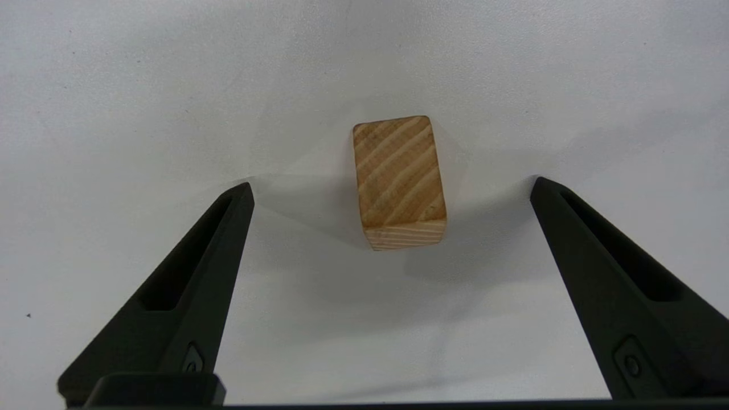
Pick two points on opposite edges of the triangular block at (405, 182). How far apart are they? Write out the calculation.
Real size ≈ 2.5 cm
Opposite edges: (357, 189), (441, 177)
Size in the image = √((441 − 357)² + (189 − 177)²) = 85 px
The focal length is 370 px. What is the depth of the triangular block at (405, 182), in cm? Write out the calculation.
Distance = focal length × real size ÷ size in the image = 370 × 2.5 ÷ 85 = 10.9 cm
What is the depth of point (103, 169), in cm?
12.7
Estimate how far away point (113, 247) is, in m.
0.141
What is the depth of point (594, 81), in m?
0.110
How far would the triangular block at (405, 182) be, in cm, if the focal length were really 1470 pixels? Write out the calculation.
Distance = focal length × real size ÷ size in the image = 1470 × 2.5 ÷ 85 = 43.2 cm
